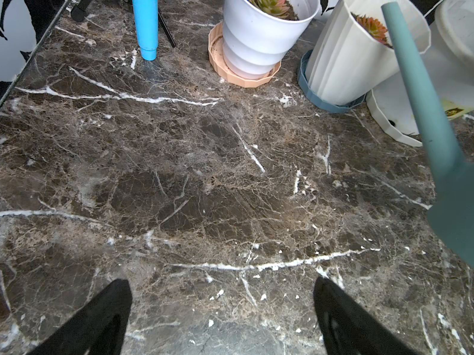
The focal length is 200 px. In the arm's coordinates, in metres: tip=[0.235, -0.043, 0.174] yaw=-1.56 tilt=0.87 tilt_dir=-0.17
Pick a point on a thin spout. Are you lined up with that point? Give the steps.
Thin spout: pixel (446, 161)
Where the gripper would land if lowered vertically: (195, 271)
Offset right in the picture ~ 0.215 m
Offset up in the picture ~ 0.090 m
Picture right, in the arm's axes = (cos(yaw), sin(yaw)) = (cos(-1.56), sin(-1.56)) = (0.011, -1.000)
Picture up, in the arm's axes = (-sin(yaw), cos(yaw)) = (1.000, 0.011)
Move = offset right * picture right + offset up * picture up = 0.215 * (0.011, -1.000) + 0.090 * (1.000, 0.011) = (0.092, -0.214) m
Target = tip + move = (0.235, -0.043) + (0.092, -0.214) = (0.327, -0.257) m
Length of the move = sqrt(0.092**2 + (-0.214)**2) = 0.233 m
Lined up (within 0.02 m)? 0.233 >= 0.02, so no
